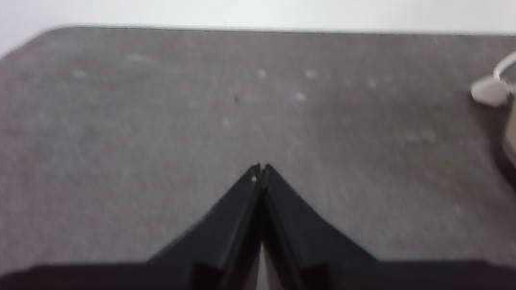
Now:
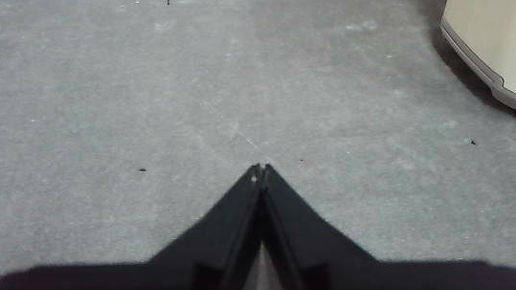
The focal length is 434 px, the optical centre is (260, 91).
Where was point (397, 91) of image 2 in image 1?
[457, 207]
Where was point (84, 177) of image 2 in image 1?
hidden
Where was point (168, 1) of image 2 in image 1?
[236, 99]
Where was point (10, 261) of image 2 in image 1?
out of view
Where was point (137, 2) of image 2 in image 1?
[209, 98]
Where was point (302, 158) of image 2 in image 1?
hidden
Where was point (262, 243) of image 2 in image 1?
on the gripper
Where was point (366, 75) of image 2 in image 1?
[425, 187]
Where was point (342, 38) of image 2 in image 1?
[401, 147]
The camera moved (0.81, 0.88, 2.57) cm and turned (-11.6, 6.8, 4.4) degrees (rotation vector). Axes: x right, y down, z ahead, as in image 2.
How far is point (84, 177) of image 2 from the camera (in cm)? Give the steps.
Match in image 1: hidden, so can't triangulate
Depth ≈ 26.9 cm
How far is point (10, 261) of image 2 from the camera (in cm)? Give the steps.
Match in image 1: out of view, so can't triangulate
Depth ≈ 22.2 cm
